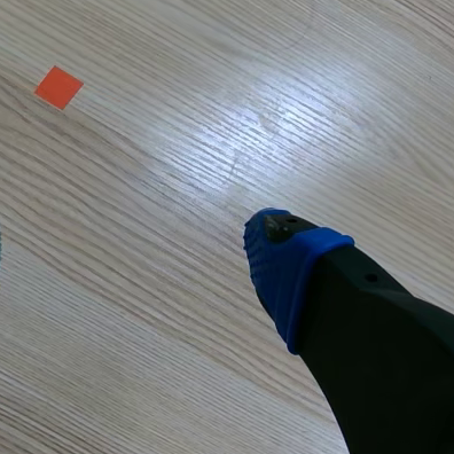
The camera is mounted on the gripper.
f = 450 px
1. open gripper how much for the small orange-red square @ [59, 87]?
19 mm.
2. How far away does the small orange-red square @ [59, 87] sit from the point where this was shot?
A) 132 mm B) 254 mm C) 490 mm D) 945 mm
B
